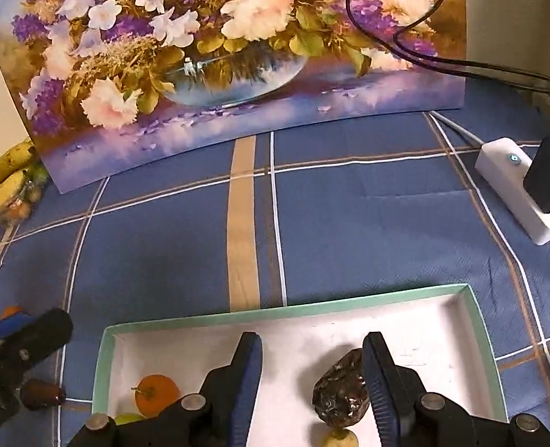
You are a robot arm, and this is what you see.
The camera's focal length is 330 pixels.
Is the point at (x=536, y=214) set back farther from the camera than the point at (x=500, y=82)?
=> nope
Which one is deeper in the image, the point at (x=420, y=445) or the point at (x=455, y=248)?
=> point at (x=455, y=248)
Figure out whether the point at (x=472, y=241) or the point at (x=74, y=130) is nearer the camera.
=> point at (x=472, y=241)
Find the distance between the point at (x=380, y=291) and the camera. In inches, please. Round it.
=> 9
